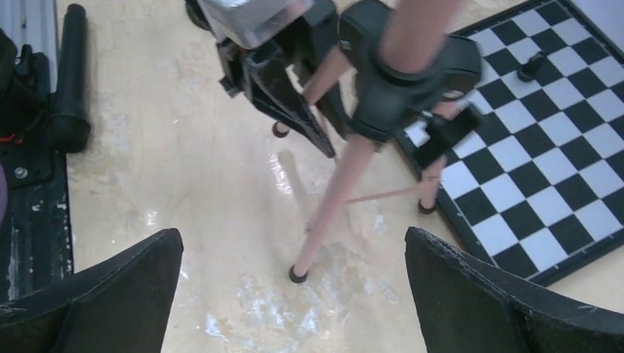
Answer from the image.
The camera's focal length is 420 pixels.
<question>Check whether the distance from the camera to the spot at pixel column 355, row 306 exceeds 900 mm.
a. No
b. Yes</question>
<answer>a</answer>
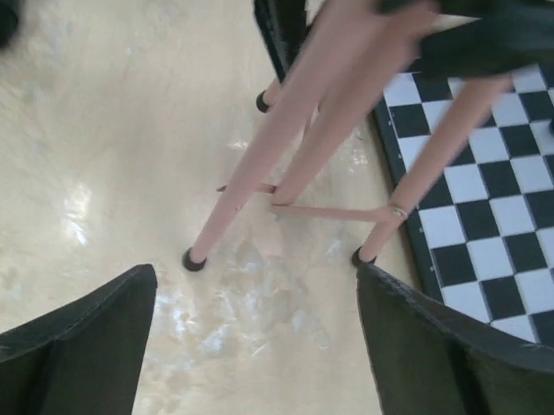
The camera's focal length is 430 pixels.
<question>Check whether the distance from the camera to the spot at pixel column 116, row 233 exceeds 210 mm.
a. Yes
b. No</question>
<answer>a</answer>
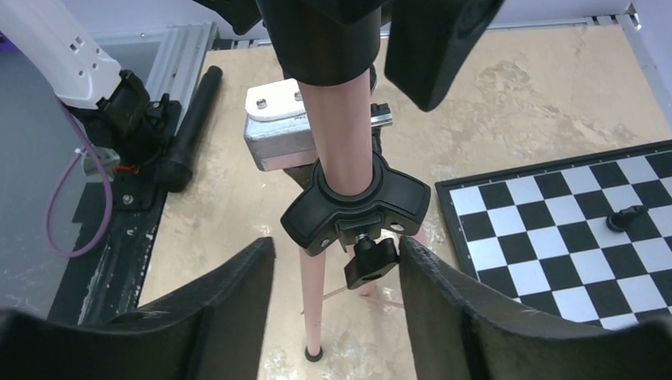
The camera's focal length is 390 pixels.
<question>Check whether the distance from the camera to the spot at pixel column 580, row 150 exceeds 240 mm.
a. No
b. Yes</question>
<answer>b</answer>
